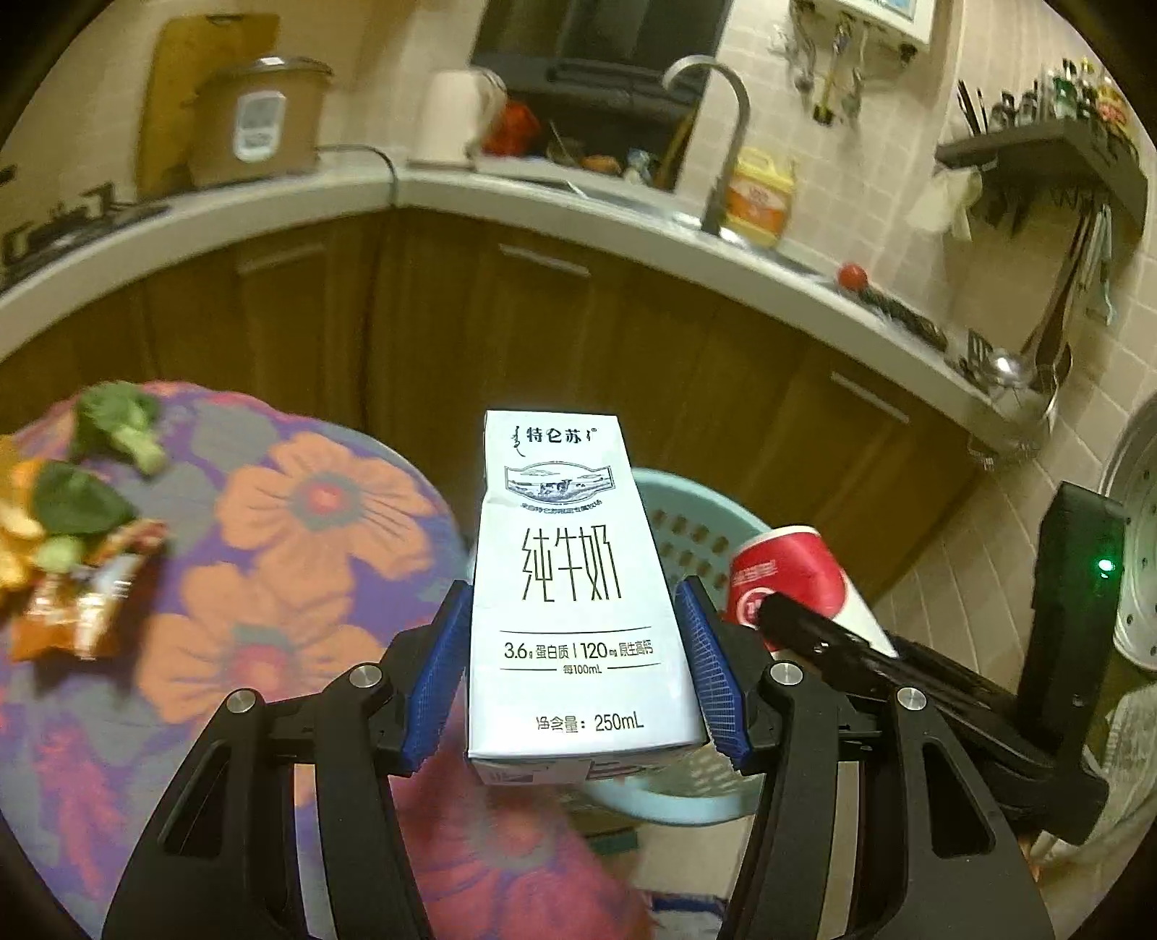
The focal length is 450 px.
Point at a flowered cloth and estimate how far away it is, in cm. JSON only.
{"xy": [311, 543], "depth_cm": 17.4}
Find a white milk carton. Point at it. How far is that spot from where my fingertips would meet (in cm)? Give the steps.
Where the fingertips would meet: pixel (577, 595), depth ≈ 13.1 cm
White milk carton: pixel (580, 680), depth ≈ 9.7 cm
Ahead = object depth - fingertip depth = 9.7 - 13.1 = -3.4 cm
Right of the fingertips ≈ 0.1 cm
Down from the fingertips ≈ 1.2 cm
Distance = √(ahead² + right² + down²) = √((-3.4)² + 0.1² + 1.2²) = 3.6 cm
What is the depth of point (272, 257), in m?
0.416
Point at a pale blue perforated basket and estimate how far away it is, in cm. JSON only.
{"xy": [696, 526], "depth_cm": 37.9}
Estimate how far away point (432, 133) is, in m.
0.651
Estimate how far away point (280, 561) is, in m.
0.163
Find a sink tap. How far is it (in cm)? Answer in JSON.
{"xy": [716, 204], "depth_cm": 76.3}
